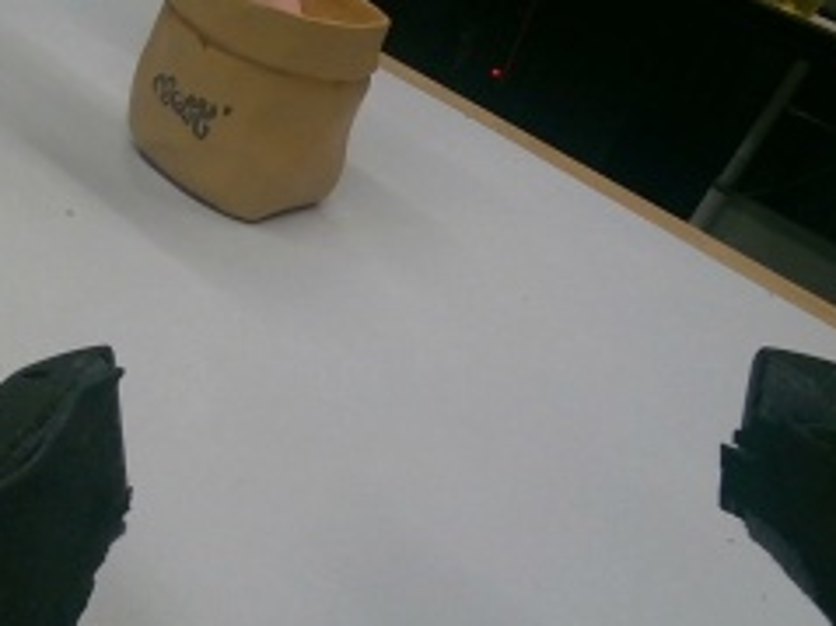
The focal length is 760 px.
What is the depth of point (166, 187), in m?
0.282
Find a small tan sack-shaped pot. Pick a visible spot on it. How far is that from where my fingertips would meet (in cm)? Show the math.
Where the fingertips would meet: at (422, 379), depth ≈ 11.2 cm
Small tan sack-shaped pot: at (257, 96), depth ≈ 25.3 cm
Ahead = object depth − fingertip depth = 25.3 − 11.2 = 14.1 cm
Right of the fingertips ≈ -4.4 cm
Down from the fingertips ≈ -8.6 cm
Total distance = √(ahead² + right² + down²) = √(14.1² + (-4.4)² + (-8.6)²) = 17.1 cm
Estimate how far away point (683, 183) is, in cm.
160.5
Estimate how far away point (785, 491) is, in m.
0.084
